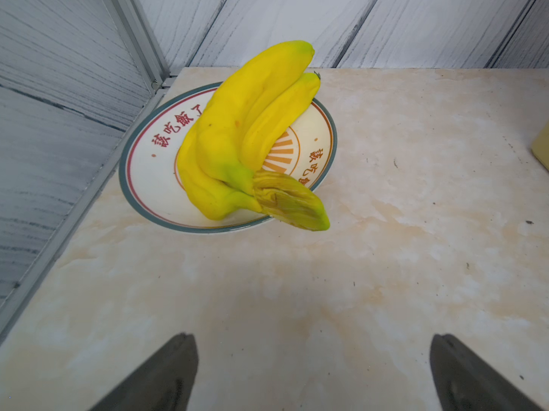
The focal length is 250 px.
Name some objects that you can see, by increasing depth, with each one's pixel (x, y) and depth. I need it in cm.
1. yellow banana bunch: [220, 162], 17.3 cm
2. white plate: [149, 181], 22.6 cm

